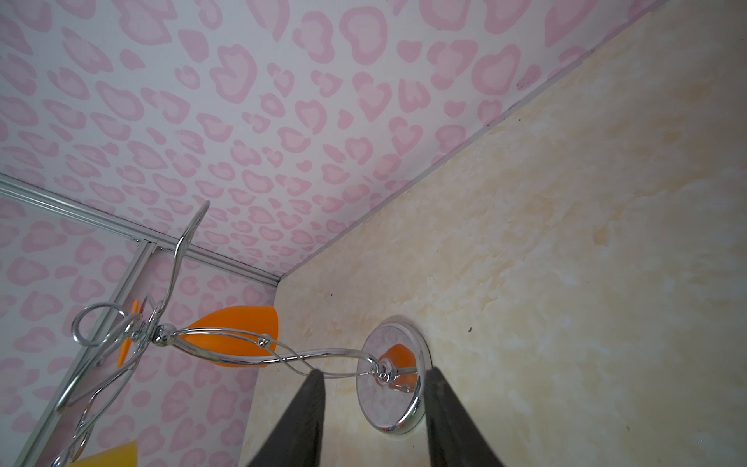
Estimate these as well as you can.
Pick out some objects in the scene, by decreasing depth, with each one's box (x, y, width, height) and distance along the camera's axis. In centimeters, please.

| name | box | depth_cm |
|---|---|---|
| metal wire utensil rack | [51, 202, 380, 265] | 38.0 |
| orange plastic utensil | [181, 306, 98, 50] | 37.7 |

